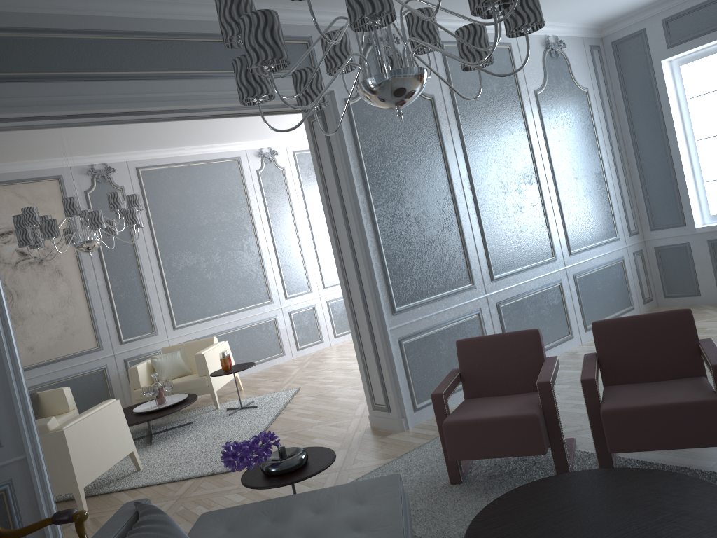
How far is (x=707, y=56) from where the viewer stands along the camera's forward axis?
5.45 meters

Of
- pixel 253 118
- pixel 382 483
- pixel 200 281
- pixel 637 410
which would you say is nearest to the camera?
pixel 382 483

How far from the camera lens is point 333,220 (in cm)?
414

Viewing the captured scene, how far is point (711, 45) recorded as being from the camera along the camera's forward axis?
213 inches

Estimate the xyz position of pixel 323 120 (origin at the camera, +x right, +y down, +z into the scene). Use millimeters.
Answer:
(-224, -887, 4014)

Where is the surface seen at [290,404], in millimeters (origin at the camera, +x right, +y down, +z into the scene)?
(-596, 1278, 5422)

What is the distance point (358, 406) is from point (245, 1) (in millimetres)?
3614

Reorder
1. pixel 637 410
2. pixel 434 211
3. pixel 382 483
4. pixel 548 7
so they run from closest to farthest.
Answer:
pixel 382 483, pixel 637 410, pixel 434 211, pixel 548 7

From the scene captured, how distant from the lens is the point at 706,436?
2.43m

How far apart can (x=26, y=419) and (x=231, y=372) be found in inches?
106

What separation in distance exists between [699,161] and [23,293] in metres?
6.50

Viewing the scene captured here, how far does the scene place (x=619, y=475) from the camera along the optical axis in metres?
2.24

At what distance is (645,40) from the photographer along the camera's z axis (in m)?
5.67

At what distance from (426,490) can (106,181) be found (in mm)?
5079

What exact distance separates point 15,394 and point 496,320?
319 cm

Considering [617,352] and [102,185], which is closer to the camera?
[617,352]

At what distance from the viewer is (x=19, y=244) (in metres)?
4.83

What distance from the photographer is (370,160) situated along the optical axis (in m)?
4.10

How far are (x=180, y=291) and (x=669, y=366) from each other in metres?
5.35

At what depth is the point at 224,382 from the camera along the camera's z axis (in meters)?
6.12

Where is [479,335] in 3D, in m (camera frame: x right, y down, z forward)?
(0.89, 0.56, 4.53)

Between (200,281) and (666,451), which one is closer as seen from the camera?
(666,451)

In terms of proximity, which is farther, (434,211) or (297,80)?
(434,211)
